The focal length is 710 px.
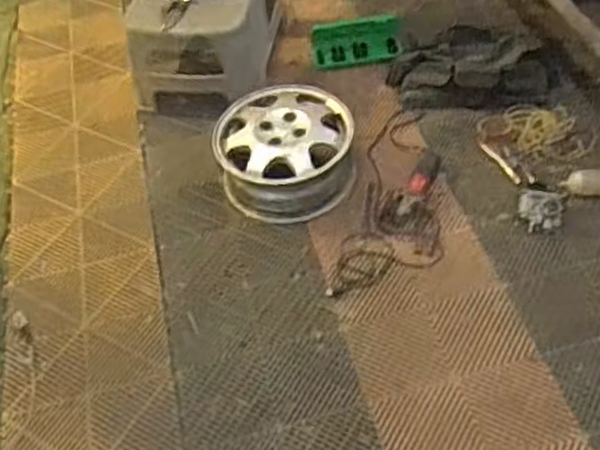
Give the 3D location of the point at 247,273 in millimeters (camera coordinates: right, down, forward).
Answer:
(-135, 125, 1819)

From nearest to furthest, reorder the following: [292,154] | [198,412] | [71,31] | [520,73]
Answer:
[198,412]
[292,154]
[520,73]
[71,31]

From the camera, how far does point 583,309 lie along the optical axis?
1629 millimetres

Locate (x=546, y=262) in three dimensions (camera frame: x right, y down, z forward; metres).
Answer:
(0.598, 0.092, 1.723)

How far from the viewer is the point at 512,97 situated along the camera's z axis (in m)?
2.028

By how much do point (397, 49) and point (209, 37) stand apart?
0.611m

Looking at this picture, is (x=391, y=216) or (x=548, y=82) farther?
(x=548, y=82)

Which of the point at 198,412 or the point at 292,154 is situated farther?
the point at 292,154

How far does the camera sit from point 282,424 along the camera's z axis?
155.2cm

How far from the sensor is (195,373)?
165.0cm

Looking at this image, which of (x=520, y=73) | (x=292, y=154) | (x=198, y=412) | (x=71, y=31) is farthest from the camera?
(x=71, y=31)

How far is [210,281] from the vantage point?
5.917ft

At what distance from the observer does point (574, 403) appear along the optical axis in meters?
1.495

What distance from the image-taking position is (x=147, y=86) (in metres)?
2.239

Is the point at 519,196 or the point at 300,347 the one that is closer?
the point at 300,347

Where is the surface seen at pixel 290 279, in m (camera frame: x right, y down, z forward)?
(-0.024, 0.138, 1.797)

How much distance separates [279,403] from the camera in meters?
1.581

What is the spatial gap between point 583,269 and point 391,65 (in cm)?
92.6

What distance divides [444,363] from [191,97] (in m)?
1.185

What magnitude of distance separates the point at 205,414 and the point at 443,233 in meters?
0.734

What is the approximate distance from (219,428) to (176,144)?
936mm

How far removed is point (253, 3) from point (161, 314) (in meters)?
0.972

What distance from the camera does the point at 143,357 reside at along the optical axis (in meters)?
1.688
